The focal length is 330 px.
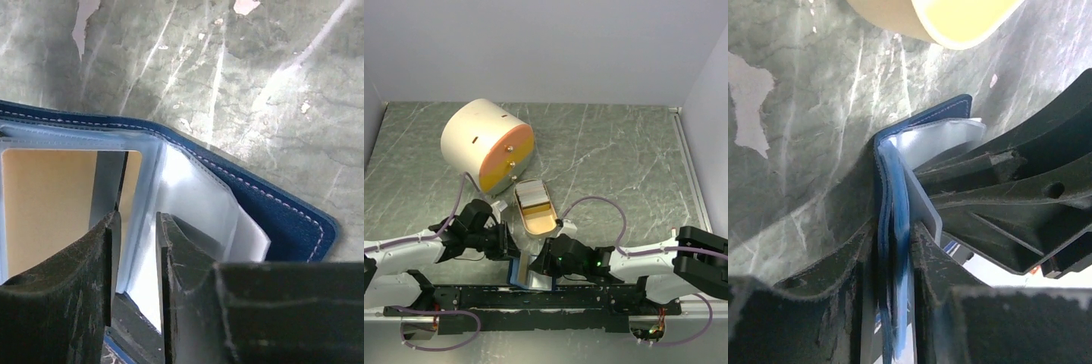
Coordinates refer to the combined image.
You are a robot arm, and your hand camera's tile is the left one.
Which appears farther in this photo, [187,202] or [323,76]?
[187,202]

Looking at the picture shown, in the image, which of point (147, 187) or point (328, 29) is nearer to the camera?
point (328, 29)

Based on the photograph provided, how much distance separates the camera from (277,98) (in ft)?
0.358

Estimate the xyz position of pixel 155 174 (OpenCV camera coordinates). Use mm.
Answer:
(-12, -3, 144)

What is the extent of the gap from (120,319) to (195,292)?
0.179 m

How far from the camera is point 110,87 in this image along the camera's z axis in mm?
154

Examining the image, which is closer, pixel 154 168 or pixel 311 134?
pixel 311 134

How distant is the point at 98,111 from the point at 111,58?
2.8 cm

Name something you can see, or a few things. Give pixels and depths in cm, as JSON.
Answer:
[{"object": "card holder", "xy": [278, 213], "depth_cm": 11.7}, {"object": "tan insert", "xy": [44, 205], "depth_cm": 13.8}, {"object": "grey card", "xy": [107, 178], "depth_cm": 15.1}]

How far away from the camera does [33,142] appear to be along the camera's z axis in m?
0.122

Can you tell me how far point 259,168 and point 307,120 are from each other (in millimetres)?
23

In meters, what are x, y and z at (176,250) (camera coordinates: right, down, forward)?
(-0.002, 0.021, 0.100)

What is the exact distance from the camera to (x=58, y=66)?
0.174m

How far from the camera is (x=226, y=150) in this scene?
12.6cm

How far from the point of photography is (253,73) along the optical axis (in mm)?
111

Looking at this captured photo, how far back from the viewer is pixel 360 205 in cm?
10.3

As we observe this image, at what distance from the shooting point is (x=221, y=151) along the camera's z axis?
127 mm

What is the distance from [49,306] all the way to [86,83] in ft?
0.440
